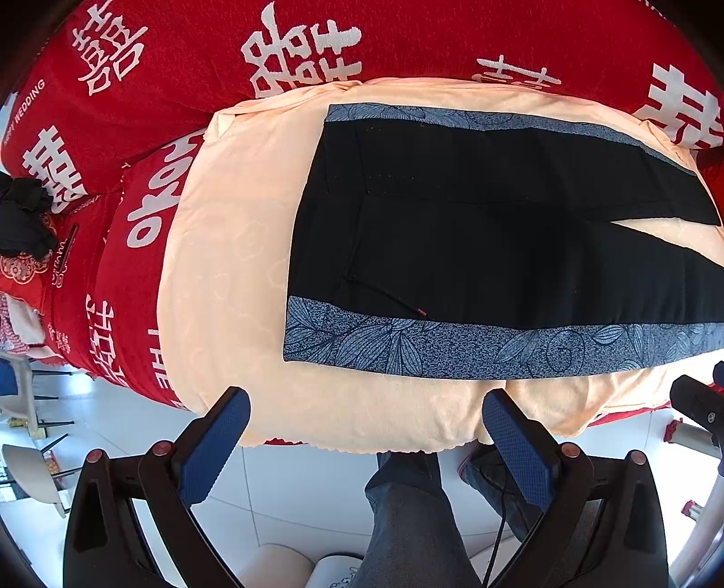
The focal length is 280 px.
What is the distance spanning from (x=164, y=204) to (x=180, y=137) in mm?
183

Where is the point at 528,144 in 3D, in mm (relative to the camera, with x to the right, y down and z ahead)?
(220, -216, 279)

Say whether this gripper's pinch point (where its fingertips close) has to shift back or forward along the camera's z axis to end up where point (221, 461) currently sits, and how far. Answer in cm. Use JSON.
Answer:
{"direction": "back", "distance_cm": 4.9}

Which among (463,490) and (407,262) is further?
(463,490)

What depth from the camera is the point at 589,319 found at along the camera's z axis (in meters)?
0.22

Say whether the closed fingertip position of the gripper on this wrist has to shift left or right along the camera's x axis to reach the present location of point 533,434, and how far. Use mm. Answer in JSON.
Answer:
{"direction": "right", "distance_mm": 55}

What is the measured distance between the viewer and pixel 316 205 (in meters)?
0.28

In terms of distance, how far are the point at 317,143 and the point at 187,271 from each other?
244 millimetres

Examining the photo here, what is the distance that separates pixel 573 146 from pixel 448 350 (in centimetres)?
34.4

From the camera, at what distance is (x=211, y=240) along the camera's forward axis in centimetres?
31.7

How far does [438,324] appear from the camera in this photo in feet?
0.81

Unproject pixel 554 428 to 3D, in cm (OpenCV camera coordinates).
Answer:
(22.9, 14.5, 25.5)

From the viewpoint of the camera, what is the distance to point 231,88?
12.32 inches

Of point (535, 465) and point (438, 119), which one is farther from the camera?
point (438, 119)

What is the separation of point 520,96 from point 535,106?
2.9cm

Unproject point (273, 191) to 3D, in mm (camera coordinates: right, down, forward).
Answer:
(-114, -146, 321)

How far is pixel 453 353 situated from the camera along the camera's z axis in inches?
9.59

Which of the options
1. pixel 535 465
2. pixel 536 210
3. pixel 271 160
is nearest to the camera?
pixel 535 465

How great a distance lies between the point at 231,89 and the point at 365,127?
25.0cm

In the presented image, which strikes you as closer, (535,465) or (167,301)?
(535,465)

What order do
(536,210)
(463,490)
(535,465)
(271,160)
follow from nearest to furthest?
(535,465), (536,210), (271,160), (463,490)

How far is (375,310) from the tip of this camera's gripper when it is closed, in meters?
0.13

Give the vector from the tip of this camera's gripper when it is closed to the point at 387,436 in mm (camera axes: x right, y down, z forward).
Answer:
(26, 106, 150)

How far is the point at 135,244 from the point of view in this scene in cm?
36.2

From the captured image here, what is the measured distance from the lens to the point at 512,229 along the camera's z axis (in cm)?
25.1

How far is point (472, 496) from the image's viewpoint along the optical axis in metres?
0.66

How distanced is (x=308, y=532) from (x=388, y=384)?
31.82 inches
